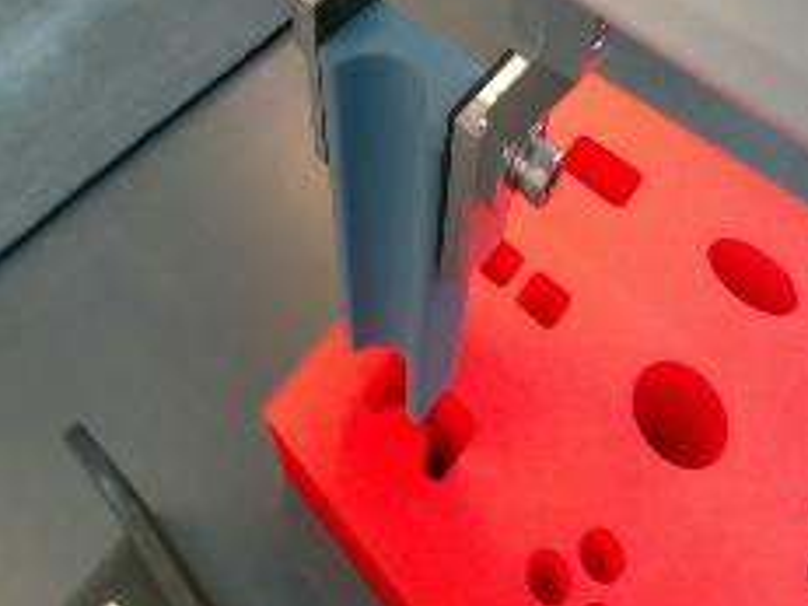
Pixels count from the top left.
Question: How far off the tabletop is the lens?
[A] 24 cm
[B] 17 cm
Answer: A

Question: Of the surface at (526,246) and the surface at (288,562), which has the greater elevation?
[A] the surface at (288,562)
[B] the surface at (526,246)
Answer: B

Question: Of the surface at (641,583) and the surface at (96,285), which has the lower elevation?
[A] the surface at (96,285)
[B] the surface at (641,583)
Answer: A

